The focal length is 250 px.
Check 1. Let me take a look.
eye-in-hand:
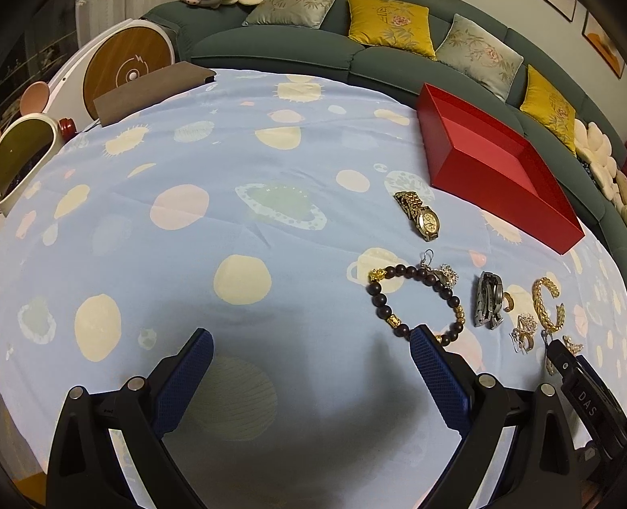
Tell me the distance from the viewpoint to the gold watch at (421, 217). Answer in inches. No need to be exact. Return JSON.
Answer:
{"result_in": 7}
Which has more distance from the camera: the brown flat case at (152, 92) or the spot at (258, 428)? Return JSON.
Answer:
{"result": "brown flat case at (152, 92)"}
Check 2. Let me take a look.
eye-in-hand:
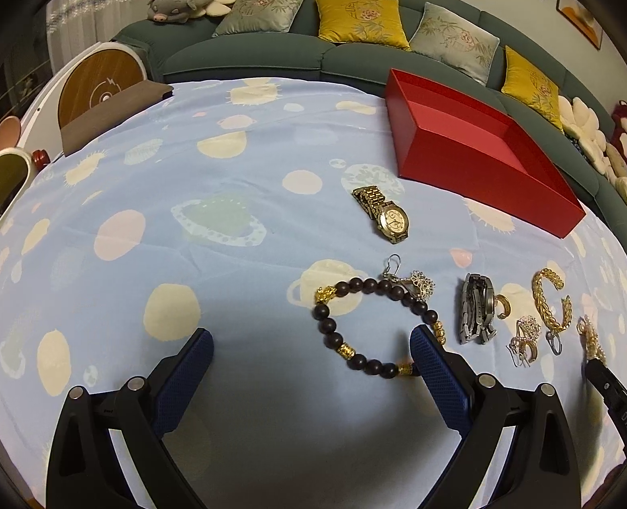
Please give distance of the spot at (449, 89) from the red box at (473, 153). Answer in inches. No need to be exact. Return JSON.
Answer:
{"result_in": 9}
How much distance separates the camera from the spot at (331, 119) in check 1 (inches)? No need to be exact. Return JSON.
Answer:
{"result_in": 10}
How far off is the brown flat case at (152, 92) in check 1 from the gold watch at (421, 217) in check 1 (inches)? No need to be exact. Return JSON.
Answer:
{"result_in": 16}
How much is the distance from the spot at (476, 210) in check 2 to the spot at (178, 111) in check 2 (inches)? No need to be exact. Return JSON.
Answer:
{"result_in": 14}
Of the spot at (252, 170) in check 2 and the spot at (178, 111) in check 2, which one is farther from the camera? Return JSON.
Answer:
{"result": "spot at (178, 111) in check 2"}
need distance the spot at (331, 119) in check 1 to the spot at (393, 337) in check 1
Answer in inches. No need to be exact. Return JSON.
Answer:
{"result_in": 10}
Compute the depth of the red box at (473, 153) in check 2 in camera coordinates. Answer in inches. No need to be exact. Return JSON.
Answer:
{"result_in": 6}
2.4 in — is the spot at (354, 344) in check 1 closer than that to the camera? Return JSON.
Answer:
{"result": false}
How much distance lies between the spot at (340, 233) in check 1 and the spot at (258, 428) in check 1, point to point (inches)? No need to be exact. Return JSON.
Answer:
{"result_in": 5}
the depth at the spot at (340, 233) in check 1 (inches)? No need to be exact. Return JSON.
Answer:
{"result_in": 7}
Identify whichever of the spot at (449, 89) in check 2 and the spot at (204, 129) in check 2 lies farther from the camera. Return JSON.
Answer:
{"result": "spot at (449, 89) in check 2"}
